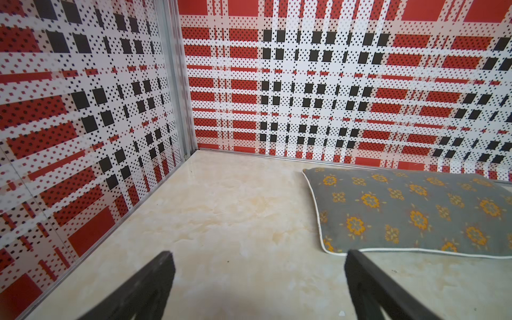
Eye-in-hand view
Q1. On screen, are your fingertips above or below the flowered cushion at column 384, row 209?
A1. below

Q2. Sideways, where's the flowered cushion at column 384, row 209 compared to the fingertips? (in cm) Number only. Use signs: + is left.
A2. -18.0

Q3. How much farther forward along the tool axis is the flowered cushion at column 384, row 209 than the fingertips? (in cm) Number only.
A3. 13.7

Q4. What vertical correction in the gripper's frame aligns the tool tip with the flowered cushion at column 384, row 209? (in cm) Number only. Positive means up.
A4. -8.9

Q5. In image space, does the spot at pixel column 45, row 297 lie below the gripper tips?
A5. yes

